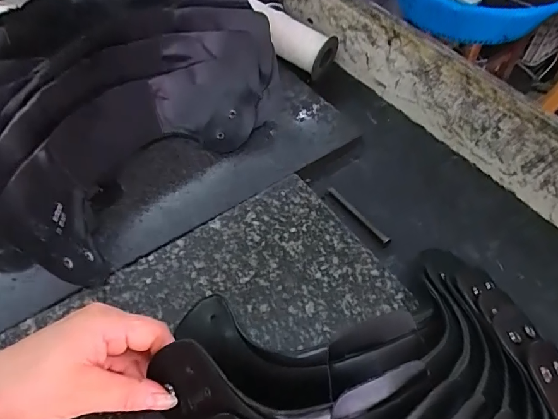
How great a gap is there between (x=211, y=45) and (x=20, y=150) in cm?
22.3

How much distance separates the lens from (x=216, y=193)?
417 mm

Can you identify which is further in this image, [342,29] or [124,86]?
[342,29]

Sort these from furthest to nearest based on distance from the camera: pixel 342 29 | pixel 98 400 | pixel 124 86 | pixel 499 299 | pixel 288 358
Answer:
pixel 342 29 > pixel 124 86 > pixel 499 299 > pixel 288 358 > pixel 98 400

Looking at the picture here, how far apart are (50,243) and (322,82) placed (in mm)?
382

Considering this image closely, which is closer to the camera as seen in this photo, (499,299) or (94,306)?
(94,306)

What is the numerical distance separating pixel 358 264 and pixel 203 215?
0.16 m

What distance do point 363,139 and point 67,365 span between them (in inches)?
14.56

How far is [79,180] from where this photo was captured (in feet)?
1.27

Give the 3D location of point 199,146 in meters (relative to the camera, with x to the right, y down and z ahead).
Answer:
(-0.091, -0.073, 0.465)

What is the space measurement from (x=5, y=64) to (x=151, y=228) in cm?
21.0

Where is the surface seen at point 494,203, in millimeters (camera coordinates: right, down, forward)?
(227, -6, 426)

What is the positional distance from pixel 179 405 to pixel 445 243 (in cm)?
27.3

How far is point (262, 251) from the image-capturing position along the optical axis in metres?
0.37

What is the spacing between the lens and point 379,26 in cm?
48.4

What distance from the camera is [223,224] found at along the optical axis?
39.1 cm

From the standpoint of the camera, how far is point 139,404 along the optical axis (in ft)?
0.83

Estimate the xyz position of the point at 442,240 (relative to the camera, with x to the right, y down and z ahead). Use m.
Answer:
(0.156, 0.030, 0.388)

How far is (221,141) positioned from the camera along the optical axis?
460 mm

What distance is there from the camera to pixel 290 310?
13.37 inches

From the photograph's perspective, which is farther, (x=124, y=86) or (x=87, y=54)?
(x=124, y=86)

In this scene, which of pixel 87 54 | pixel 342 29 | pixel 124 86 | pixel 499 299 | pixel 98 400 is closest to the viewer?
pixel 98 400

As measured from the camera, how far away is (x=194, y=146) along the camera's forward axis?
1.522 feet
